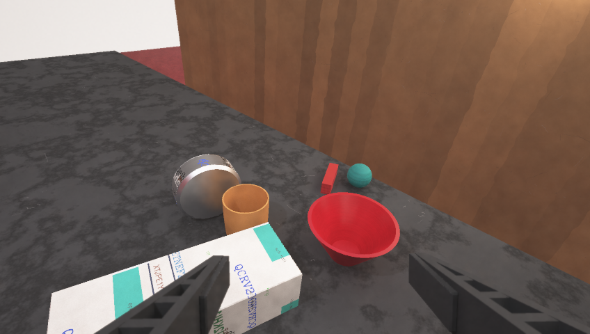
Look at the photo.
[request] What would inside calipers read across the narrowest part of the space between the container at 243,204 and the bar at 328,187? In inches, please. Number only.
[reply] 4
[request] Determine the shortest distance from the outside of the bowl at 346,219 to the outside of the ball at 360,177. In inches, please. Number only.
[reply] 3
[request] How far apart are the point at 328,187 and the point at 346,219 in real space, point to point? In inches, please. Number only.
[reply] 3
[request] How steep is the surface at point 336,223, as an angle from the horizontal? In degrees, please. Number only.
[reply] 59
